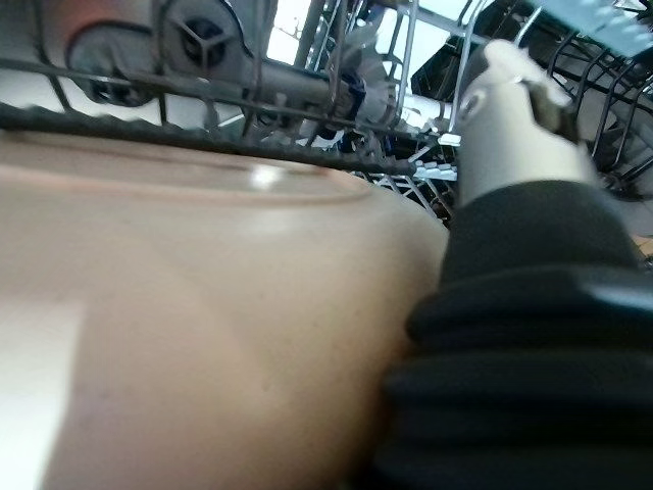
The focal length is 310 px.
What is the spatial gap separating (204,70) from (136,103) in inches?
1.34

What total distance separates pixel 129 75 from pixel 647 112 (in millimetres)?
369

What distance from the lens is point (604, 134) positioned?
26.2cm

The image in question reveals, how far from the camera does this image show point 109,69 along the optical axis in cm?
12.9

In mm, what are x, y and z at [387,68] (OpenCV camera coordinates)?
(36, -98, 169)

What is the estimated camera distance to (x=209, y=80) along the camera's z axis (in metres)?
0.143

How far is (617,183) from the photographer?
0.265 meters

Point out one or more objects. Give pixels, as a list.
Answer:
- beige plate [204, 327]

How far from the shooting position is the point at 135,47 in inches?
5.06

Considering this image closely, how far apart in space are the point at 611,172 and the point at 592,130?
4.4cm

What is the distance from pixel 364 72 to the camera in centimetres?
16.7

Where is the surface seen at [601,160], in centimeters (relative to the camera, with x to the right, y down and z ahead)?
(24.1, -7.7, 26.7)

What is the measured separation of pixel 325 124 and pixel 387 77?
0.138ft

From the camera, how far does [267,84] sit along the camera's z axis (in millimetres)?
155

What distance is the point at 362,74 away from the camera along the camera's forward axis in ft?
0.547
